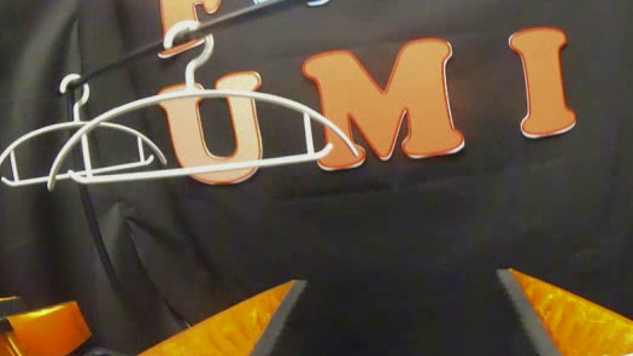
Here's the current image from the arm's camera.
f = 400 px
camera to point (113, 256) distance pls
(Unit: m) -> From the viewpoint of this photo, point (113, 256) is 0.995 m away.
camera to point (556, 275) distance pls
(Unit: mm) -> From where the picture was taken, point (556, 275) is about 955 mm away.
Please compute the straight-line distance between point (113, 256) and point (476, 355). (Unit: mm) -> In the real scene, point (113, 256) and point (476, 355) are separated by 1179 mm, point to point.
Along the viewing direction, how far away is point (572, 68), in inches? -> Along the camera's viewing axis, point (572, 68) is 33.5 in out.
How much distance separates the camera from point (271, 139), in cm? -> The z-distance from the camera to point (271, 139) is 101.2 cm.
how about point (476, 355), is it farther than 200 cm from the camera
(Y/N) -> N
